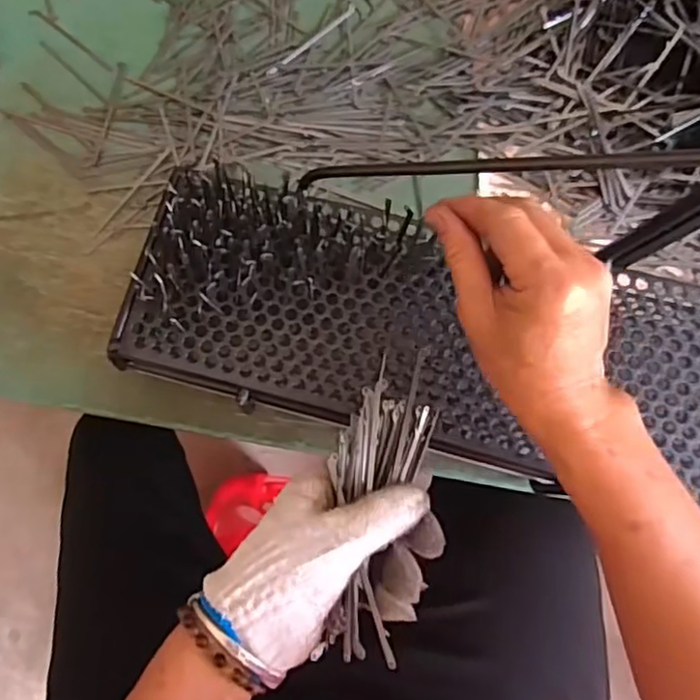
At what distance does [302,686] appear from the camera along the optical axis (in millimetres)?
482

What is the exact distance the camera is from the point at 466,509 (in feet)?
1.917

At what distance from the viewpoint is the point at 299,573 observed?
0.319m

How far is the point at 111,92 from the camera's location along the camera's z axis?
0.518 meters

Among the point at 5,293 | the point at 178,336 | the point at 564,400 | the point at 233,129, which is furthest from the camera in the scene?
the point at 233,129

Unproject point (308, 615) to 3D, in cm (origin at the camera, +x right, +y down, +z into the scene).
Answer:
(-2.3, 13.1, 32.4)

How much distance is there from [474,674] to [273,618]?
0.796ft

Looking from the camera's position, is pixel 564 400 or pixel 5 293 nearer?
pixel 564 400

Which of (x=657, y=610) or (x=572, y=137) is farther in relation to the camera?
(x=572, y=137)

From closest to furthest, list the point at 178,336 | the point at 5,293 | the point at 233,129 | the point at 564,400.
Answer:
the point at 564,400 < the point at 178,336 < the point at 5,293 < the point at 233,129

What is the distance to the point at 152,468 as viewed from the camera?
0.668 meters

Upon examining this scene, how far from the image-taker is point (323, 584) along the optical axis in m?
0.324

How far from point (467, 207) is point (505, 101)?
0.277 m

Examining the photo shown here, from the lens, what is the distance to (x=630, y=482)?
31.3cm

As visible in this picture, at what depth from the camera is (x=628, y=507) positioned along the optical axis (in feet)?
1.023

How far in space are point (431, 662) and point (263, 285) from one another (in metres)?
0.312

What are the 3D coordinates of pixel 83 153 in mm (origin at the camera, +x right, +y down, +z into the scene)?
(-235, -173, 502)

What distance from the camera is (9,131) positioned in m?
0.501

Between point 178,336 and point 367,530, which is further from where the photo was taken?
point 178,336

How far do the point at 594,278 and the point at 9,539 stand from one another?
3.379 ft

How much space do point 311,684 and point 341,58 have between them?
20.45 inches

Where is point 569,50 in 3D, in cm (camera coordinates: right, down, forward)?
(19.1, -26.5, 54.5)

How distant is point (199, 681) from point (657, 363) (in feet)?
1.067
